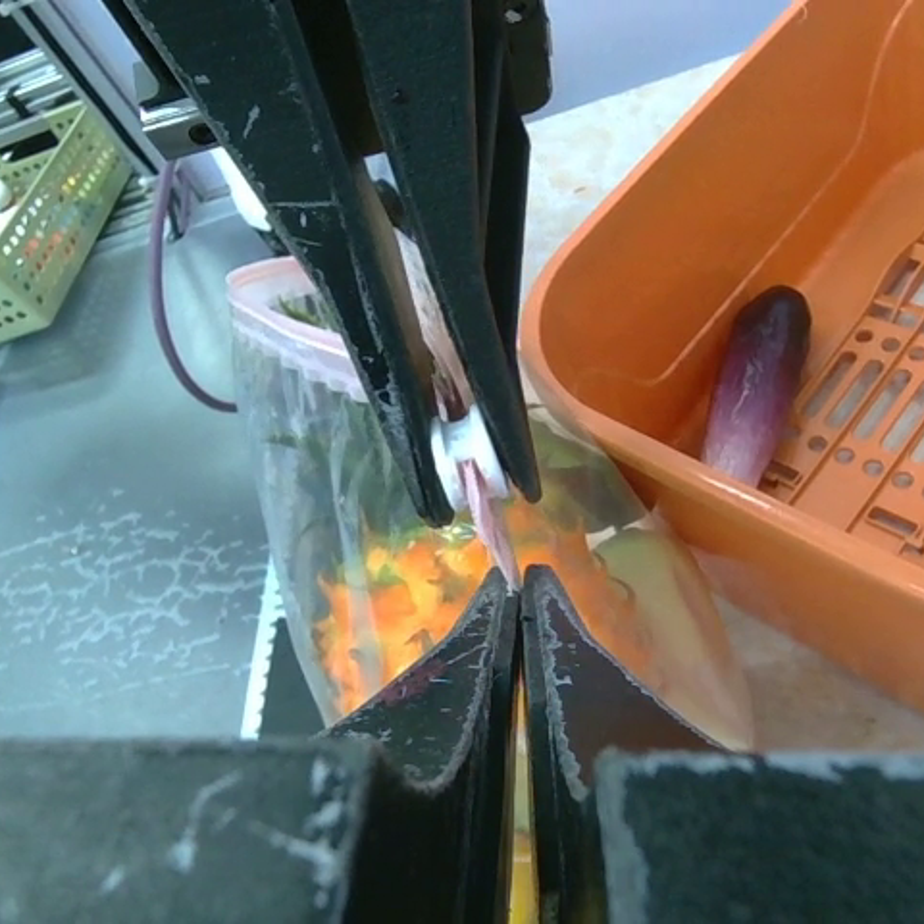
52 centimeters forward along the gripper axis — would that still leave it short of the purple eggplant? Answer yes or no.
no
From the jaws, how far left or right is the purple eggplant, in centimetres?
right by 12.1 centimeters
